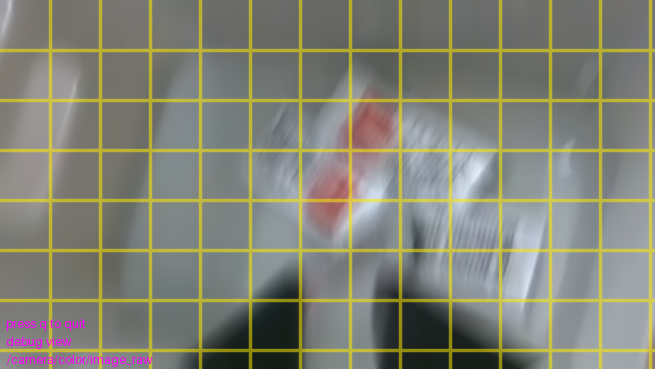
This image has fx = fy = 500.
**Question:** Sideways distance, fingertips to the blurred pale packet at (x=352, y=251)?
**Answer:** right: 0.7 cm

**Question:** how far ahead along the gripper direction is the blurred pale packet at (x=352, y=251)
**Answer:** approx. 4.9 cm

